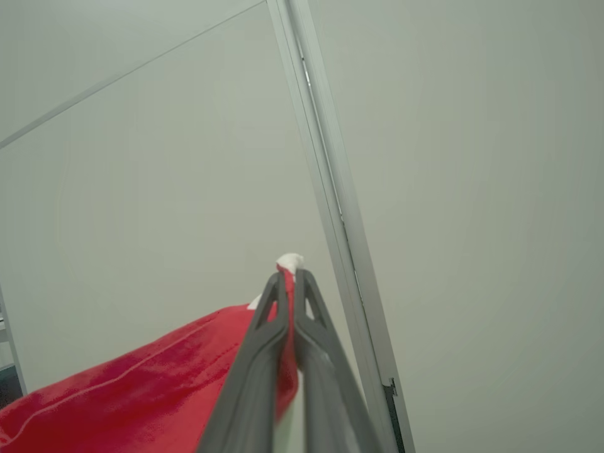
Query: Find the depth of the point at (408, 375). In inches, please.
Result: The camera is separated from the point at (408, 375) by 21.5 inches.
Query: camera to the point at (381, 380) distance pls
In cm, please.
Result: From the lens, the point at (381, 380) is about 56.4 centimetres away.
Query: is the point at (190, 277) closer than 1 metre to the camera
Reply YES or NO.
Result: YES
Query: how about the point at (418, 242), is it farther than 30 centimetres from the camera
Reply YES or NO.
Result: YES
